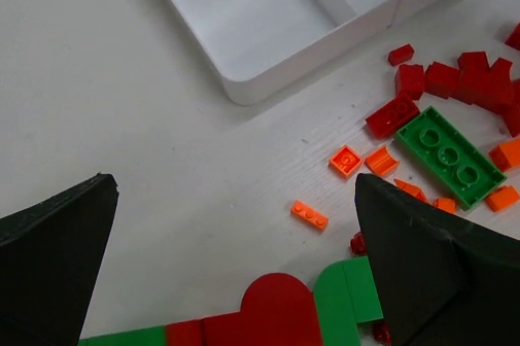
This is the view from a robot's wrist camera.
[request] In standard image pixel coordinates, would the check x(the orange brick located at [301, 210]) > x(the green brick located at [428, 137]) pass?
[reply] No
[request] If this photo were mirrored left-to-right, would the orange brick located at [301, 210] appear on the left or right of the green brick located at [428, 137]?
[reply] Right
